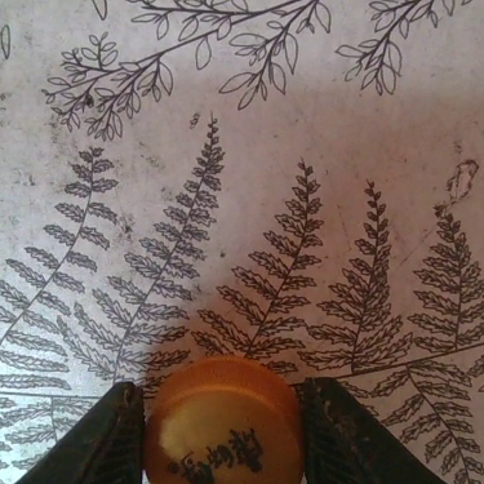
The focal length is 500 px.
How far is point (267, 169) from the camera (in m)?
0.09
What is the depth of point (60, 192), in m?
0.10
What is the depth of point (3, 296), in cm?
9.9
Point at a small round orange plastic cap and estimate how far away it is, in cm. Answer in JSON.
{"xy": [222, 439], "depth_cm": 8.6}
